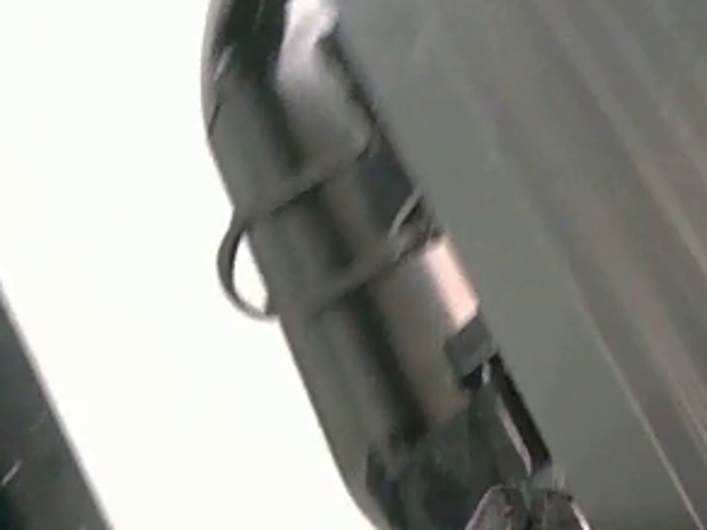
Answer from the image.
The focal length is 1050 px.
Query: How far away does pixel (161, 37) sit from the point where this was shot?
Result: The depth is 285mm.
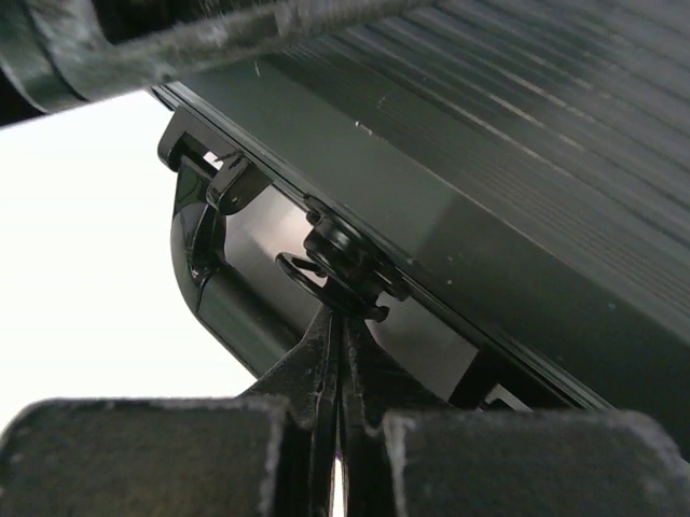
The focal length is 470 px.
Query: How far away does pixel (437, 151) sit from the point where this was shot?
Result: The depth is 78mm.
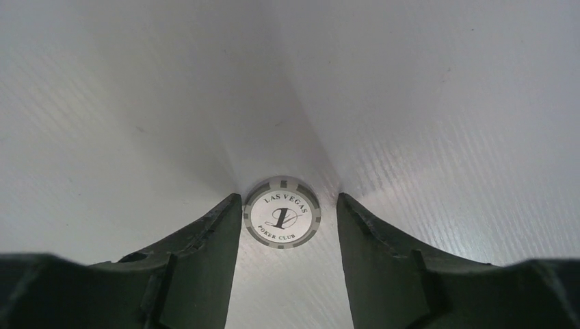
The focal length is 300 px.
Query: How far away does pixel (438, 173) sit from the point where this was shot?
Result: The depth is 147mm.
